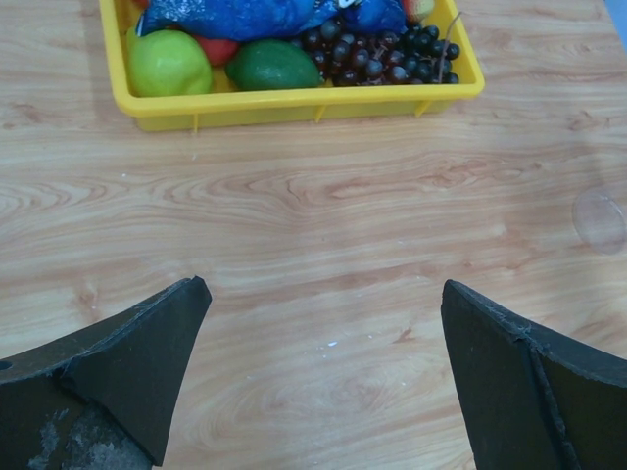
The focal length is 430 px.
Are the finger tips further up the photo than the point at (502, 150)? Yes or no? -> no
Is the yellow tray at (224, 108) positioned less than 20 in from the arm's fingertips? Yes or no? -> yes
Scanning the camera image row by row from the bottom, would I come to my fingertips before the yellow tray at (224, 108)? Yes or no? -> yes
